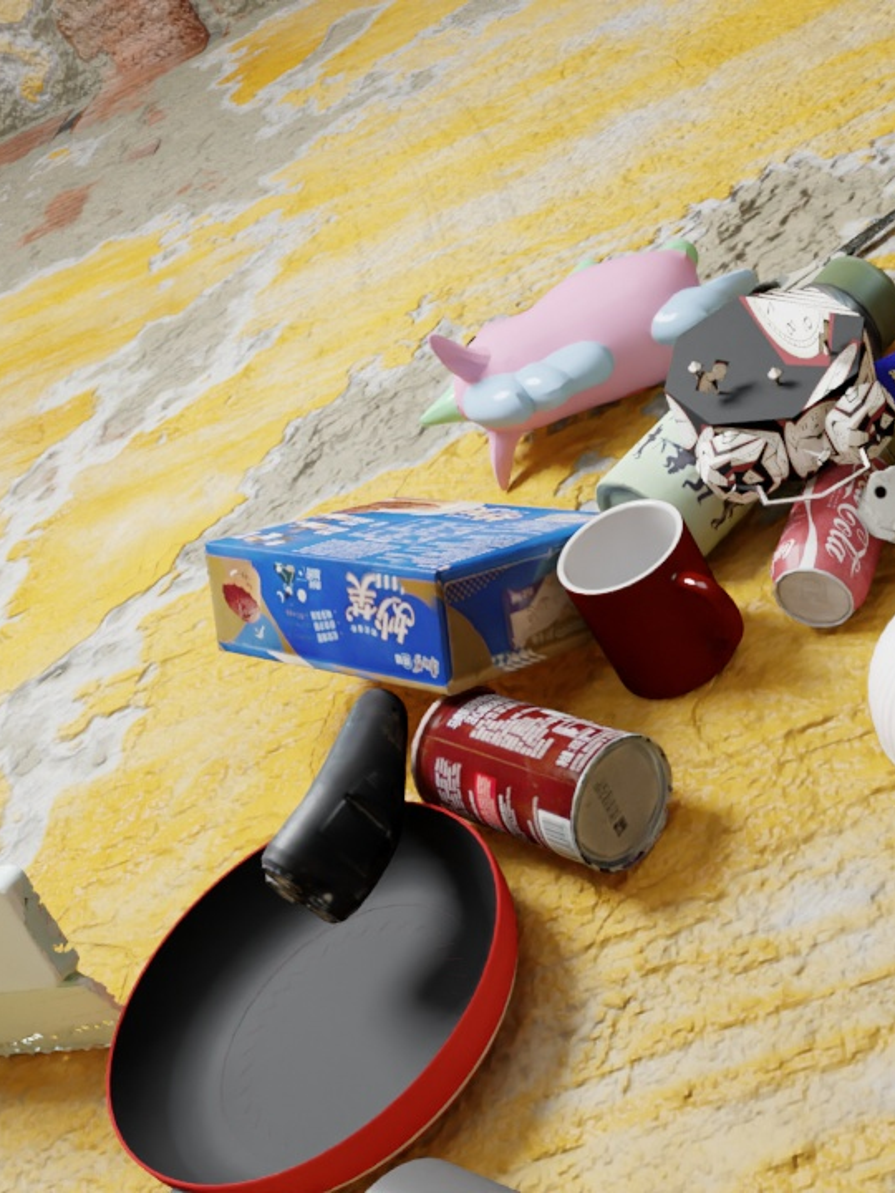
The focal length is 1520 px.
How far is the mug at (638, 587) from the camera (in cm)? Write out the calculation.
Opposite edges: (599, 513), (704, 684)
Actual size ≈ 10.7 cm
Size in pixels = √((704 - 599)² + (684 - 513)²) = 201 px
Depth = focal length × actual size / size in pixels = 1520 × 10.7 / 201 = 80.9 cm
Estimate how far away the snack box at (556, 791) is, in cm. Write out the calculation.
Opposite edges: (412, 742), (667, 816)
Actual size ≈ 13.4 cm
Size in pixels = √((667 - 412)² + (816 - 742)²) = 266 px
Depth = focal length × actual size / size in pixels = 1520 × 13.4 / 266 = 76.6 cm
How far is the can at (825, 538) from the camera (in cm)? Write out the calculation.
Opposite edges: (847, 467), (790, 617)
Actual size ≈ 8.7 cm
Size in pixels = √((847 - 790)² + (617 - 467)²) = 160 px
Depth = focal length × actual size / size in pixels = 1520 × 8.7 / 160 = 82.6 cm
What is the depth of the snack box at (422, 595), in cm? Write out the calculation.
Opposite edges: (210, 590), (572, 602)
Actual size ≈ 21.0 cm
Size in pixels = √((572 - 210)² + (602 - 590)²) = 362 px
Depth = focal length × actual size / size in pixels = 1520 × 21.0 / 362 = 88.2 cm
